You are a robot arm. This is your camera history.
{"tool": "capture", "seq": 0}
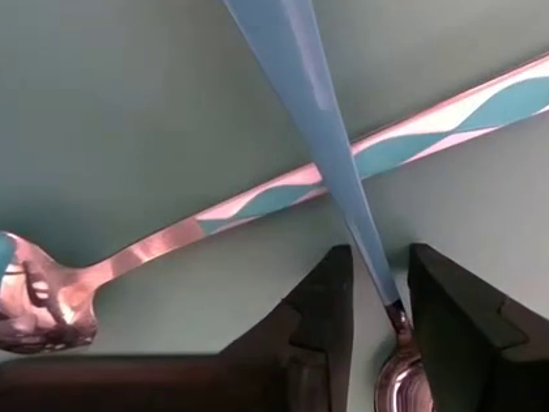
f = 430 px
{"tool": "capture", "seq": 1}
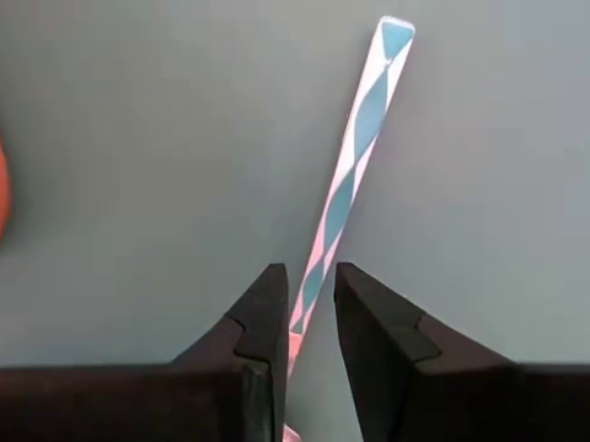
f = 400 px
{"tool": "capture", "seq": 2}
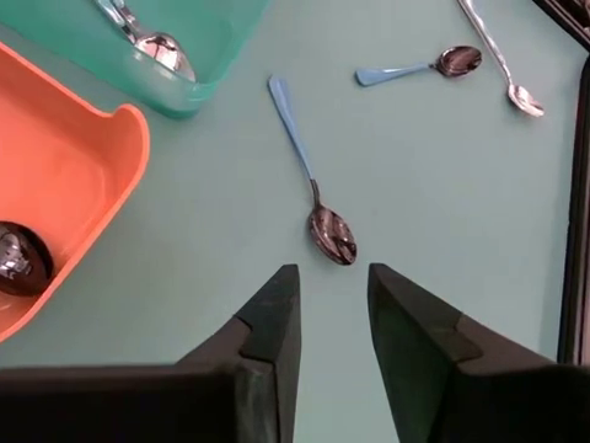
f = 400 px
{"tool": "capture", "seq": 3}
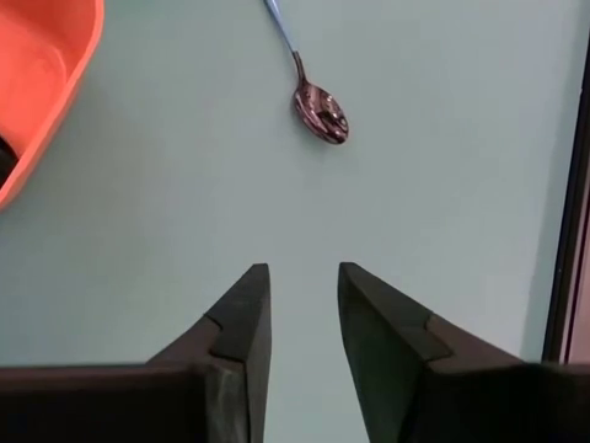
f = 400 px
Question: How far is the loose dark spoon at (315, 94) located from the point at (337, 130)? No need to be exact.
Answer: approximately 3 centimetres

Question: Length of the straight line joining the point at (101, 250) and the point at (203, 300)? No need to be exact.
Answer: approximately 7 centimetres

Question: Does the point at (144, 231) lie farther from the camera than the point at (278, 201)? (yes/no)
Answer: no

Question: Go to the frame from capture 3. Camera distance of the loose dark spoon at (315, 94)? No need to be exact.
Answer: approximately 29 centimetres

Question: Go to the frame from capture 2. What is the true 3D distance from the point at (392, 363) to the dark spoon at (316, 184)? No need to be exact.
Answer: approximately 26 centimetres

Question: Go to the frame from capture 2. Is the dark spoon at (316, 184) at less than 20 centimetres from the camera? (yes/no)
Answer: no

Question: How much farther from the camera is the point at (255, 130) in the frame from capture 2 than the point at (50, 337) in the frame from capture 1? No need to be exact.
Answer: 19 centimetres

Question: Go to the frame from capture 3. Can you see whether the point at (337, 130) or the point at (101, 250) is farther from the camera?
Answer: the point at (337, 130)

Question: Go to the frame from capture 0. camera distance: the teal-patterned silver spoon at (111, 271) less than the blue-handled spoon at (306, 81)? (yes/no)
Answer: no

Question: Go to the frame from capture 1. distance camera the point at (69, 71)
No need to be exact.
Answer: approximately 12 centimetres

